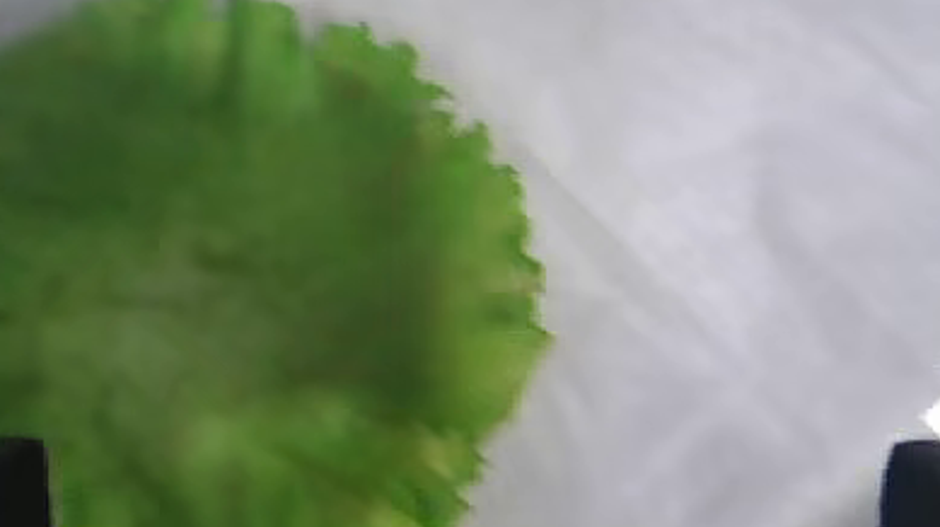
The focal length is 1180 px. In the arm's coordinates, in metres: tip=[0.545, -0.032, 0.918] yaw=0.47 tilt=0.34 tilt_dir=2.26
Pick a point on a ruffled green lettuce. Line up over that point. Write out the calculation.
Ruffled green lettuce: at (196, 245)
Spot straight below the gripper: (502, 382)
Gap right in the image ≈ -0.052 m
Gap up in the image ≈ 0.022 m
Image right, in the arm's axes = (cos(yaw), sin(yaw)) = (cos(0.47), sin(0.47)) = (0.892, 0.453)
Image up, in the arm's axes = (-sin(yaw), cos(yaw)) = (-0.453, 0.892)
Move = gap right × image right + gap up × image up = -0.052 × (0.892, 0.453) + 0.022 × (-0.453, 0.892) = (-0.056, -0.004) m
Target = tip + move = (0.545, -0.032) + (-0.056, -0.004) = (0.489, -0.036) m
Length of the move = √((-0.056)² + (-0.004)²) = 0.056 m
Lined up before moving (within 0.02 m)? 0.056 ≥ 0.02, so no
